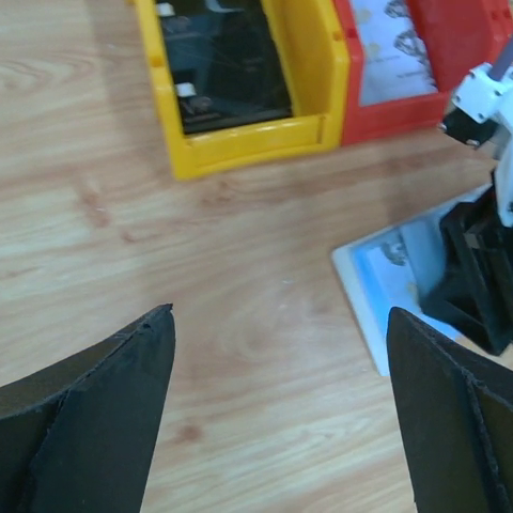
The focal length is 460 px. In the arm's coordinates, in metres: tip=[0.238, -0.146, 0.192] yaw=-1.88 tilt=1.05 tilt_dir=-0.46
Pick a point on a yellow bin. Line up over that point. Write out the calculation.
Yellow bin: at (204, 154)
Spot straight below the gripper: (214, 319)
Gap right in the image: about -0.014 m
Gap up in the image: about 0.105 m
Image right, in the arm's axes = (cos(yaw), sin(yaw)) = (cos(-1.88), sin(-1.88)) = (-0.304, -0.953)
Image up, in the arm's axes = (-sin(yaw), cos(yaw)) = (0.953, -0.304)
Move = gap right * image right + gap up * image up = -0.014 * (-0.304, -0.953) + 0.105 * (0.953, -0.304) = (0.104, -0.019) m
Goal = tip + move = (0.238, -0.146) + (0.104, -0.019) = (0.342, -0.165) m
Length of the move = sqrt(0.104^2 + (-0.019)^2) = 0.106 m
Lined up before moving (within 0.02 m)? 0.106 >= 0.02, so no
